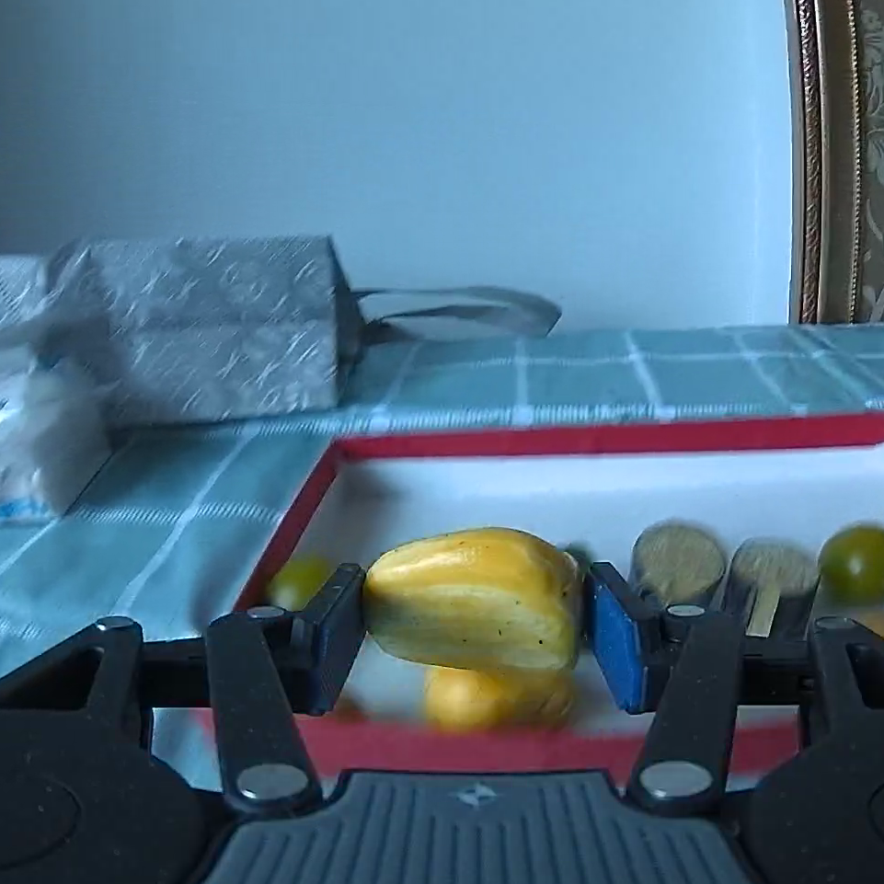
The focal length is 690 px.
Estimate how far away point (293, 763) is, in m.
0.06
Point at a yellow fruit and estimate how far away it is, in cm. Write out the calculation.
Location: (480, 596)
Edges: (364, 596), (580, 600)
Size in the image = √((580 − 364)² + (600 − 596)²) = 216 px
Real size ≈ 4.5 cm
Distance from the camera = focal length × real size / size in the image = 690 × 4.5 / 216 = 14.4 cm
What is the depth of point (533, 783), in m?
0.06
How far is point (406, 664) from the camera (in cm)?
24.2
